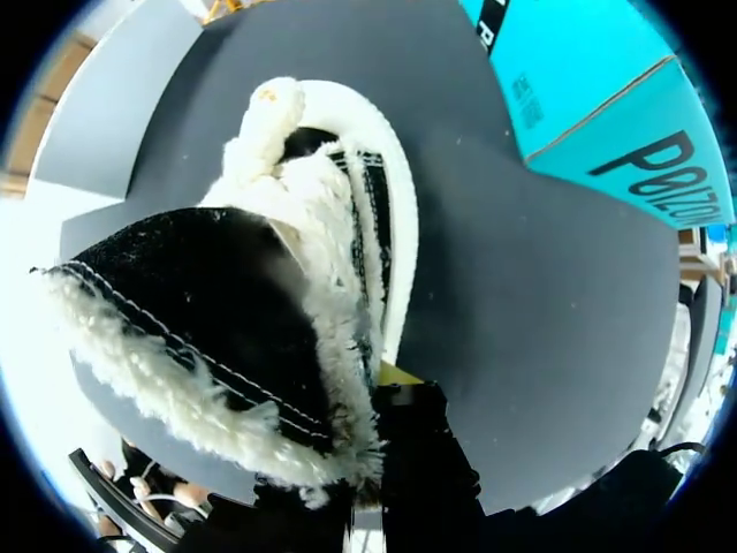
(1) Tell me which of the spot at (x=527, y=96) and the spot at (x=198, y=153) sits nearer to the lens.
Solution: The spot at (x=527, y=96) is in front.
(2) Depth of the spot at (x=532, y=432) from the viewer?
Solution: Looks like 15 cm.
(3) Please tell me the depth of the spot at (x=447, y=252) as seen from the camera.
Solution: The camera is 15 cm from the spot at (x=447, y=252).
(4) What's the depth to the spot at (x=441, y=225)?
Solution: About 15 cm from the camera.
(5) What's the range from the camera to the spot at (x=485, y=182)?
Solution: Roughly 15 cm.
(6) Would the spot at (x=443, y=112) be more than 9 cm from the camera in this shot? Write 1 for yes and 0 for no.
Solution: 1
